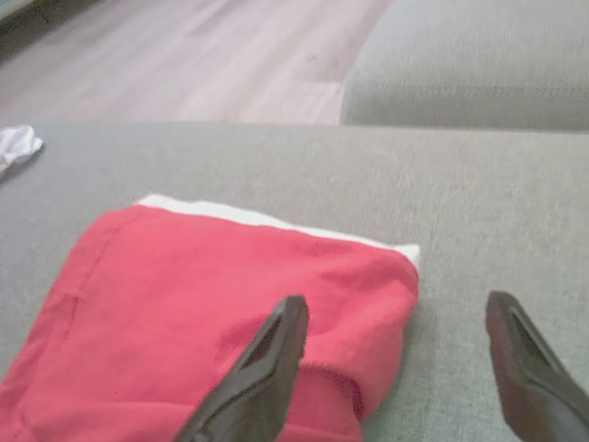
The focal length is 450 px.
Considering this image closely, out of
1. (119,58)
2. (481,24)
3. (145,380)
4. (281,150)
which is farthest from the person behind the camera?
(119,58)

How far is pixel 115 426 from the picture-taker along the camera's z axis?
155 millimetres

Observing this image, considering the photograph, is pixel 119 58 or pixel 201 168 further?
pixel 119 58

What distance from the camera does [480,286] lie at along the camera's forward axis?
0.674ft

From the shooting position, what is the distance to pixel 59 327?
22.2 centimetres

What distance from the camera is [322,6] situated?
1687 mm

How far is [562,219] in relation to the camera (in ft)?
0.742

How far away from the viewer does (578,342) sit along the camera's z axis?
17.0 centimetres

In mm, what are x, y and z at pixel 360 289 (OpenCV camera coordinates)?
(27, 28, 180)

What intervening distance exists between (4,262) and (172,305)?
203 mm

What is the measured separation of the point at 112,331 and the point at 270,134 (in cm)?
23.6

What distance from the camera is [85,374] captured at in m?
0.192

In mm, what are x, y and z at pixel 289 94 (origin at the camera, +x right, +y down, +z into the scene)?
(-8, -337, 1267)

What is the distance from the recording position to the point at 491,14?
1.594 feet

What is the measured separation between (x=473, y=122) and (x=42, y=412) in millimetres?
426

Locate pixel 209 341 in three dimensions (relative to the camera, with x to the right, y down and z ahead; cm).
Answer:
(-3.1, 4.5, 17.0)

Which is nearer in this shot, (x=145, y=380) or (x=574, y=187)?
(x=145, y=380)

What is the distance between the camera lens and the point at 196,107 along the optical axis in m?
1.349

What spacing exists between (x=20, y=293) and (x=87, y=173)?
13.1 cm

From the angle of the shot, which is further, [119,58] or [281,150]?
[119,58]

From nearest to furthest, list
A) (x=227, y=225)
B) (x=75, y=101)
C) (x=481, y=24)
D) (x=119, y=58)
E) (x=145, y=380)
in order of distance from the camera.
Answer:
1. (x=145, y=380)
2. (x=227, y=225)
3. (x=481, y=24)
4. (x=75, y=101)
5. (x=119, y=58)

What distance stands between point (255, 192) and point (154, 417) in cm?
19.0

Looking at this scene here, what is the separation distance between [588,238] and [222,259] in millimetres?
185
